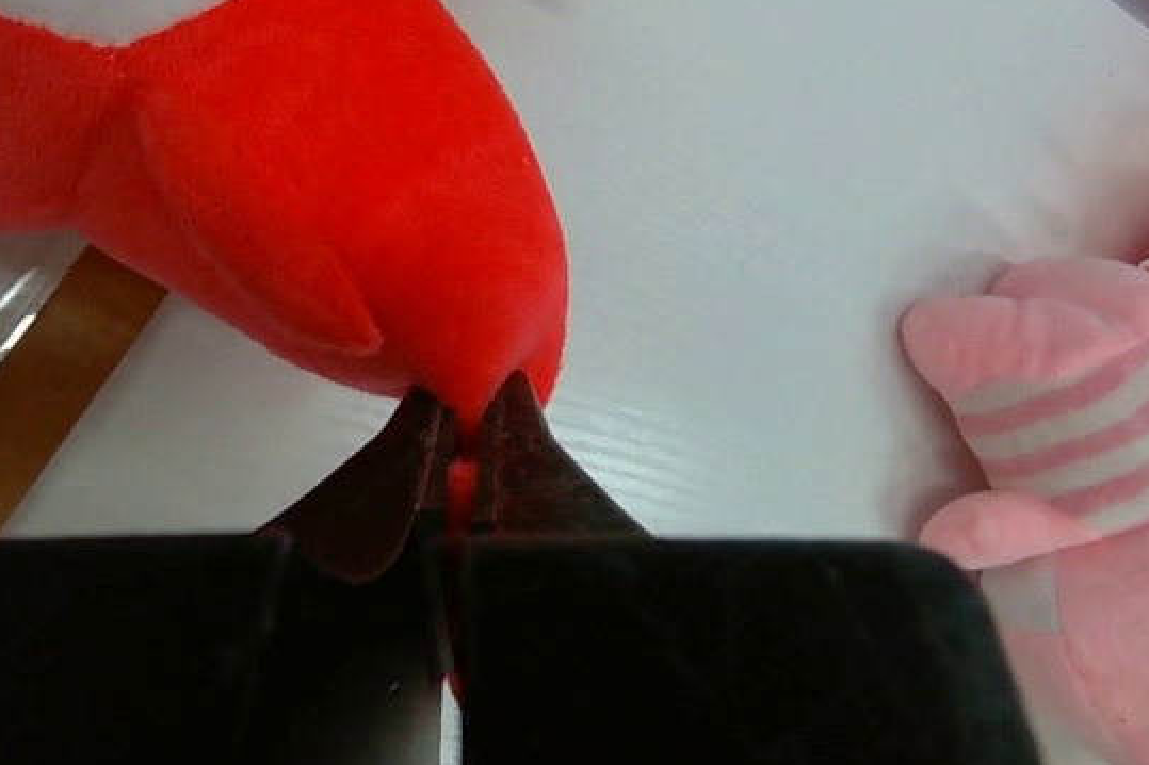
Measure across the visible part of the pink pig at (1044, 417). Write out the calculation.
True size ≈ 16.1 cm
Edges: (1044, 261), (1044, 708)
Apparent size = 708 − 261 = 447 px
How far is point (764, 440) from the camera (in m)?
0.290
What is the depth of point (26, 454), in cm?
17.8
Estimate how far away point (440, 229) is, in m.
0.130
